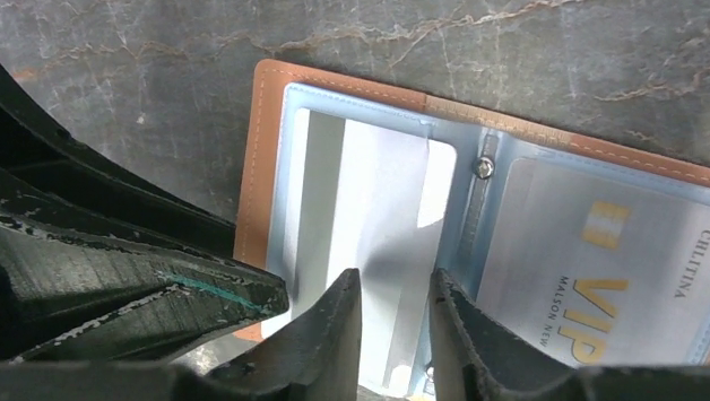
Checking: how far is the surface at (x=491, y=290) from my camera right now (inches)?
5.5 inches
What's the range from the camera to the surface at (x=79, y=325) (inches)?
5.7 inches
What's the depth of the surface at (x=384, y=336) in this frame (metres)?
0.162 metres
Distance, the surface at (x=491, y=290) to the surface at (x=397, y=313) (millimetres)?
33 millimetres
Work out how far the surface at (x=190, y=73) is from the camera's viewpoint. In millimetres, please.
199 millimetres
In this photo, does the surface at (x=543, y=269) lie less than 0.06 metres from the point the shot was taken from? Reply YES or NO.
NO
